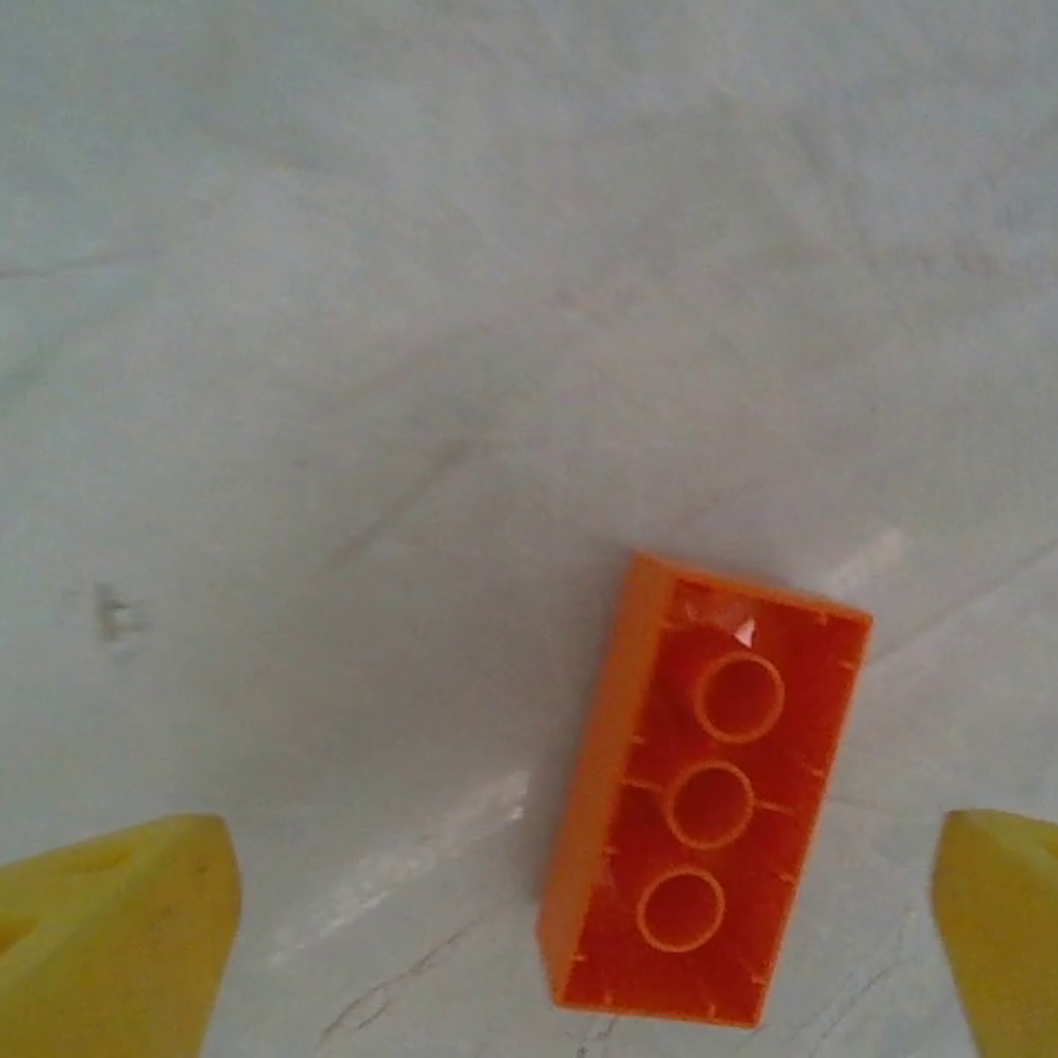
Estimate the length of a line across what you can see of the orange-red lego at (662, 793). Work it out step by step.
Actual size ≈ 3.6 cm
Opposite edges: (575, 770), (811, 834)
Size in pixels = √((811 − 575)² + (834 − 770)²) = 245 px
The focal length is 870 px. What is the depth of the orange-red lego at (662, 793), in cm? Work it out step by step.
Depth = focal length × actual size ÷ size in pixels = 870 × 3.6 ÷ 245 = 12.8 cm
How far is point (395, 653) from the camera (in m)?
0.132
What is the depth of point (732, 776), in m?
0.124
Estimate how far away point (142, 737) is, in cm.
12.6
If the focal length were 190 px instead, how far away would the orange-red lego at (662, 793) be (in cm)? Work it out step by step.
Depth = focal length × actual size ÷ size in pixels = 190 × 3.6 ÷ 245 = 2.8 cm
